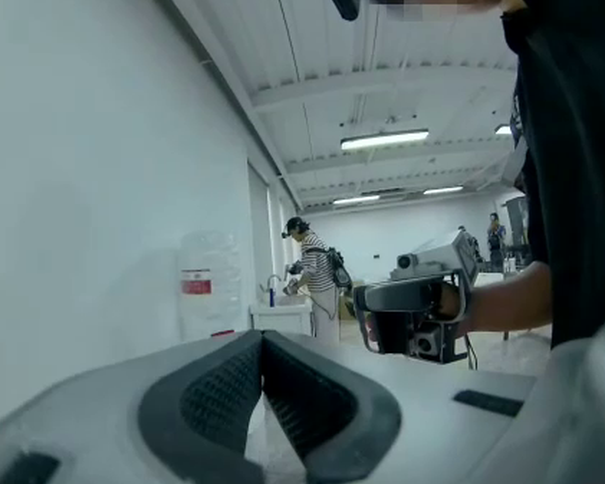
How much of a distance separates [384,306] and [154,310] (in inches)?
34.37

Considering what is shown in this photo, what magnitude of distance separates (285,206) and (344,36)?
3.522 meters

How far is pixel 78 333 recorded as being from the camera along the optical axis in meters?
0.396

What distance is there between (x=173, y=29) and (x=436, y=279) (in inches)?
70.50

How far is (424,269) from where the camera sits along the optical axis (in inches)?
10.76

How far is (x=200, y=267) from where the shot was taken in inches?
31.48

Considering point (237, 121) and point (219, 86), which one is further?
point (237, 121)

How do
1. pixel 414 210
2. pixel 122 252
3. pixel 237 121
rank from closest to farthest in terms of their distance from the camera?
pixel 122 252 < pixel 237 121 < pixel 414 210

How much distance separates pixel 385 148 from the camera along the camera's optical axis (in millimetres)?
3607

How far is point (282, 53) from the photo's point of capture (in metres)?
1.488

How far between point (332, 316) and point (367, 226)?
3.634m

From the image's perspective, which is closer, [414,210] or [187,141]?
[187,141]

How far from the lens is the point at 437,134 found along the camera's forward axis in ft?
10.523

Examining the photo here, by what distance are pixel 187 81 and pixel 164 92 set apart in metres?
0.340

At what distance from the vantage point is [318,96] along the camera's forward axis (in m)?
1.886

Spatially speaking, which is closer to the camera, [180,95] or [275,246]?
[180,95]

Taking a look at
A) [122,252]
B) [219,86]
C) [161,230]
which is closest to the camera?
[122,252]

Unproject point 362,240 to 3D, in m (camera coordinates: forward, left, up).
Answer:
(5.320, -1.462, 0.027)

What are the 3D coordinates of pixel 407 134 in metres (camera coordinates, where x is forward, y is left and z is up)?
(2.532, -1.377, 1.328)

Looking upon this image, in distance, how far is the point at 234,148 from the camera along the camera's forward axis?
6.105ft

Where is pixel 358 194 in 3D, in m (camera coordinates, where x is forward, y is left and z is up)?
(4.892, -1.283, 1.055)

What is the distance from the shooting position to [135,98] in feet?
2.119

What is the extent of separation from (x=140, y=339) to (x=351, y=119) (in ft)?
10.235
